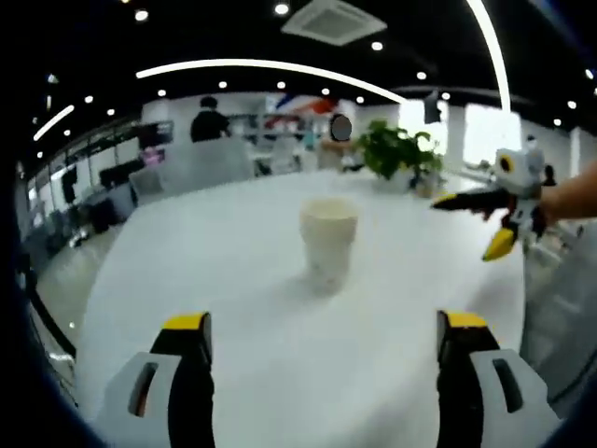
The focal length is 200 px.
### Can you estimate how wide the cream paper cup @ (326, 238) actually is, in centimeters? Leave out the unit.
6

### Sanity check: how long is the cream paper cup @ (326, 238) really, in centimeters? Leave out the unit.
13

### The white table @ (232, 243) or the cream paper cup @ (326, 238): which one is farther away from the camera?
white table

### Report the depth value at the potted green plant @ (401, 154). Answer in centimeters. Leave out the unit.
69

